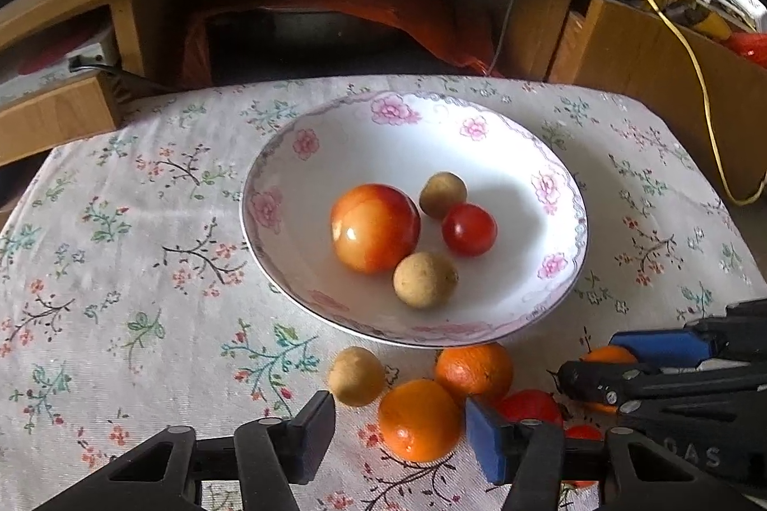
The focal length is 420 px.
Query: Which is narrower in reality: the white flowered plate at (393, 139) or the tomato at (467, 227)?
Result: The tomato
Query: Express, in the camera's frame, the shift needed to bring the tomato at (467, 227) to the location of the white flowered plate at (393, 139): left/right, up/down, forward/back. [m]
Result: Left: 0.039 metres, up: 0.069 metres, forward: 0.051 metres
